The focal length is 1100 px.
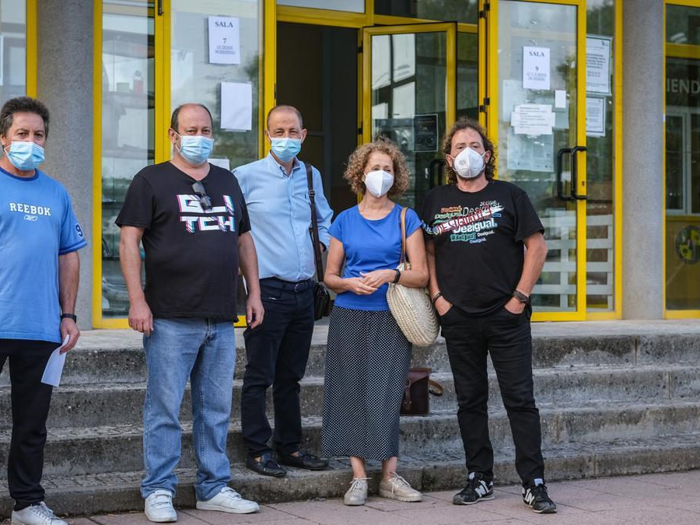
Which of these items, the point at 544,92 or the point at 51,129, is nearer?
the point at 51,129

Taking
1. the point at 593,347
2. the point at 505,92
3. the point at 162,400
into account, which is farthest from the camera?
the point at 505,92

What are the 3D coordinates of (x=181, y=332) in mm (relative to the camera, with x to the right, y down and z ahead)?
(-787, 327, 5133)

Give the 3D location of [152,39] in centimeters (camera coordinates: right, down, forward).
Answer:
(-144, -163, 800)

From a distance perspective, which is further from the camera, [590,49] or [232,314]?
[590,49]

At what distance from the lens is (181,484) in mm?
5379

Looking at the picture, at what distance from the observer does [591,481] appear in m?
6.33

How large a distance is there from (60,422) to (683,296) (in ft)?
20.5

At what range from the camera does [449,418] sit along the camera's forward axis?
6.44m

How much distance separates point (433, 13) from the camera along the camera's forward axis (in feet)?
35.3

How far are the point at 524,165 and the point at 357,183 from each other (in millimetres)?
3720

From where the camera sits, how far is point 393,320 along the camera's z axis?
5.63m

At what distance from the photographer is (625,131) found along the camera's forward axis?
9.55 metres

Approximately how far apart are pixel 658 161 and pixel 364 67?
9.02 feet

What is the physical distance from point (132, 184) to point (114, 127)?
2960mm

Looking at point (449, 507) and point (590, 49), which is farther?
point (590, 49)

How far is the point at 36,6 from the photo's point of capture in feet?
25.5

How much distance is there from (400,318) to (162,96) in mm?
3271

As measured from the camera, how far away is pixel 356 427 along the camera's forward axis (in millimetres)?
5602

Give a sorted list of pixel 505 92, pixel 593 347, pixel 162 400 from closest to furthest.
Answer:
pixel 162 400 < pixel 593 347 < pixel 505 92

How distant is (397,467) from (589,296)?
13.4 feet

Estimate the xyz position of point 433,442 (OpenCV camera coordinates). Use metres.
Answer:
(0.49, 1.05, 6.39)

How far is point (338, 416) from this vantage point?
5.65 m
